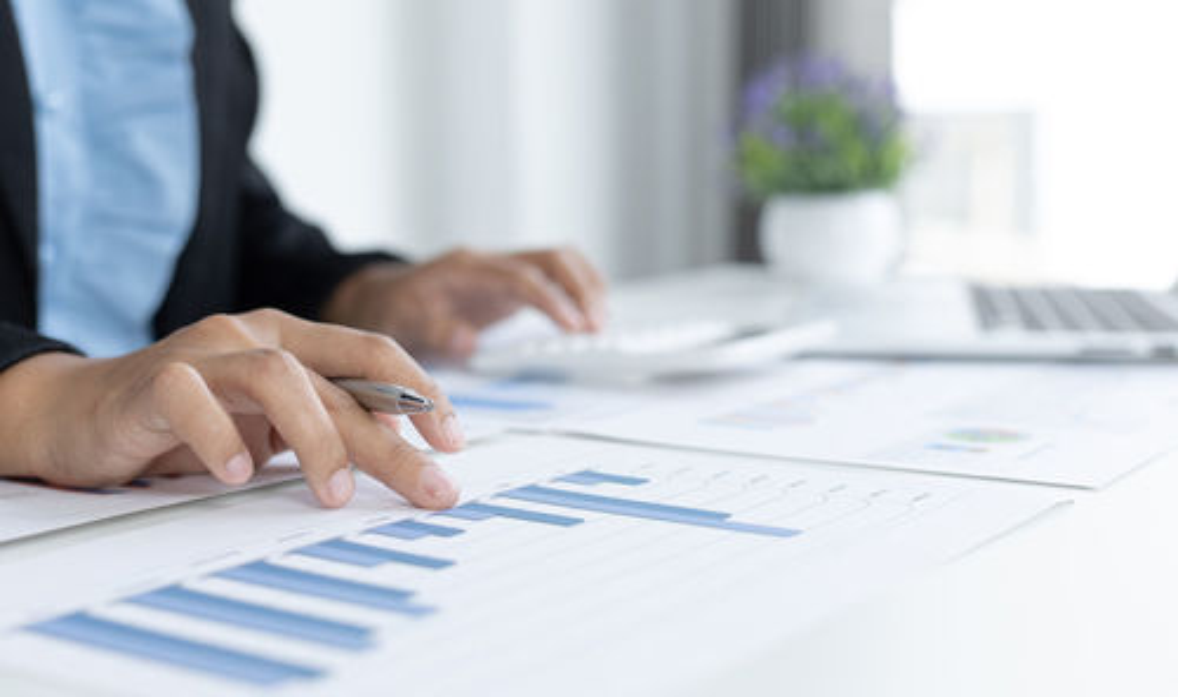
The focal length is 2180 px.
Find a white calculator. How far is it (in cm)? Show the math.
Location: (656, 349)
Edge pixels: (472, 363), (830, 335)
Apparent span = √((830 − 472)² + (363 − 335)²) = 359 px
Physical span ≈ 17.9 cm
Distance from the camera = focal length × physical span / apparent span = 2180 × 17.9 / 359 = 108.7 cm
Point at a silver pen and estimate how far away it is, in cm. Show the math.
Location: (385, 396)
Edge pixels: (333, 382), (432, 408)
Apparent span = √((432 − 333)² + (408 − 382)²) = 102 px
Physical span ≈ 4.0 cm
Distance from the camera = focal length × physical span / apparent span = 2180 × 4.0 / 102 = 85.5 cm
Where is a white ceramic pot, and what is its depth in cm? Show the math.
Location: (832, 236)
Edge pixels: (762, 236), (901, 236)
Apparent span = 901 − 762 = 139 px
Physical span ≈ 10.2 cm
Distance from the camera = focal length × physical span / apparent span = 2180 × 10.2 / 139 = 160.0 cm
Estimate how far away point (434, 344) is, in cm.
118.1
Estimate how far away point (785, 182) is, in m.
1.627
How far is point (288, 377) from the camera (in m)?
0.829
